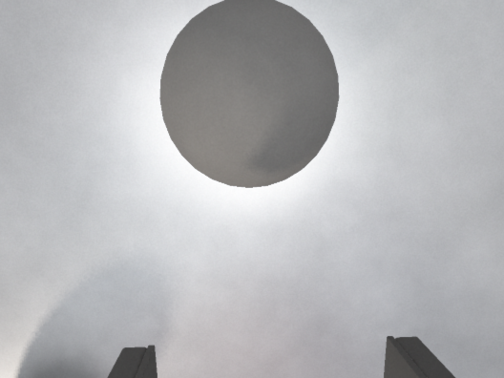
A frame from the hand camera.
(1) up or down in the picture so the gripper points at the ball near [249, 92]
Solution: Up.
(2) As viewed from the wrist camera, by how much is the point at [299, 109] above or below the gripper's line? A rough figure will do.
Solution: Up by 0.08 m.
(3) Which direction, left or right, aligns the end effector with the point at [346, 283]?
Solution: Right.
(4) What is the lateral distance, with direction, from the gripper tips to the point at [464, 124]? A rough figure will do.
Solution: Right by 0.10 m.
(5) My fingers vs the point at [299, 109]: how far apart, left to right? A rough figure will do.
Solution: Right by 0.01 m.
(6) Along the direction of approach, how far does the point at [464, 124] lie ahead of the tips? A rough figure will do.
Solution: 0.08 m.
